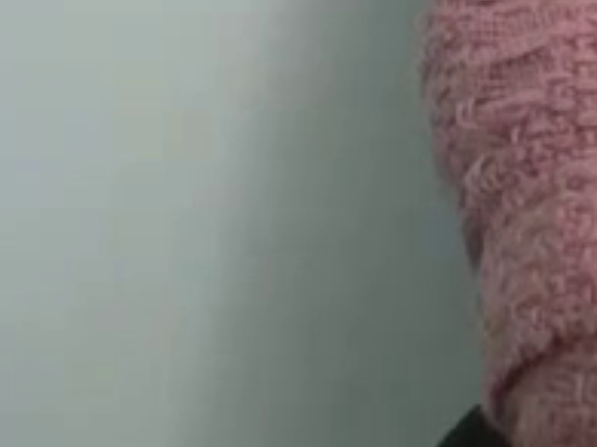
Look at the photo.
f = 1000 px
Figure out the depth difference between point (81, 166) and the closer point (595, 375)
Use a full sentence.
Point (81, 166) sits deeper in the scene than point (595, 375), by 0.040 m.
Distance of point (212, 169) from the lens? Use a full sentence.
The distance from the camera to point (212, 169) is 0.112 m.
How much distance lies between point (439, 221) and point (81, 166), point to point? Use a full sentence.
The Euclidean distance from point (439, 221) to point (81, 166) measures 0.038 m.
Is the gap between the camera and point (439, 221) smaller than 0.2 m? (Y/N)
Y
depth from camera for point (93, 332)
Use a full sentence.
Seen from the camera, point (93, 332) lies at a depth of 0.107 m.
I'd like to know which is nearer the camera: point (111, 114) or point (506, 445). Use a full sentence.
Of point (111, 114) and point (506, 445), nearest the camera position is point (506, 445).
